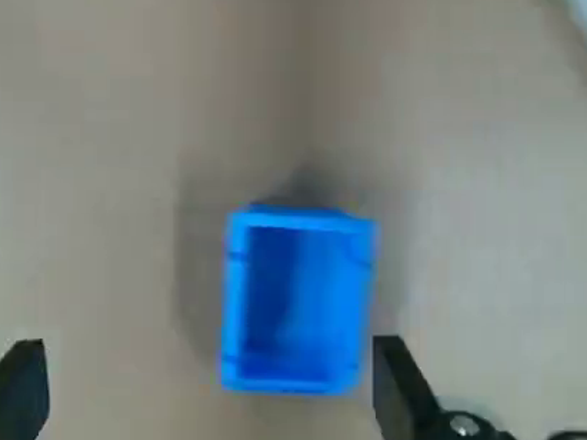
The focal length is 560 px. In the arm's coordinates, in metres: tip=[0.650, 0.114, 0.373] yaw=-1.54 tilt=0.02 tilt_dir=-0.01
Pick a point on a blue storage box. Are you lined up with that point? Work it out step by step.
Blue storage box: pixel (299, 265)
Spot straight below the gripper: (238, 168)
Error right in the picture ≈ 0.057 m
Error up in the picture ≈ -0.093 m
Picture right, in the arm's axes = (cos(yaw), sin(yaw)) = (cos(-1.54), sin(-1.54)) = (0.031, -1.000)
Picture up, in the arm's axes = (-sin(yaw), cos(yaw)) = (1.000, 0.031)
Move = error right × picture right + error up × picture up = 0.057 × (0.031, -1.000) + (-0.093) × (1.000, 0.031) = (-0.091, -0.060) m
Goal = tip + move = (0.650, 0.114) + (-0.091, -0.060) = (0.559, 0.054) m
Length of the move = √((-0.091)² + (-0.060)²) = 0.109 m
Lined up (within 0.02 m)? 0.109 ≥ 0.02, so no
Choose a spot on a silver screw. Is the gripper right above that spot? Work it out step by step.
Silver screw: pixel (464, 426)
Spot straight below the gripper: (238, 168)
Error right in the picture ≈ 0.046 m
Error up in the picture ≈ 0.012 m (as if seen from straight overhead; perspective puts the point's pixel below the landing spot)
Picture right, in the arm's axes = (cos(yaw), sin(yaw)) = (cos(-1.54), sin(-1.54)) = (0.031, -1.000)
Picture up, in the arm's axes = (-sin(yaw), cos(yaw)) = (1.000, 0.031)
Move = error right × picture right + error up × picture up = 0.046 × (0.031, -1.000) + 0.012 × (1.000, 0.031) = (0.013, -0.046) m
Goal = tip + move = (0.650, 0.114) + (0.013, -0.046) = (0.663, 0.068) m
Length of the move = √(0.013² + (-0.046)²) = 0.048 m
Lined up (within 0.02 m)? 0.048 ≥ 0.02, so no
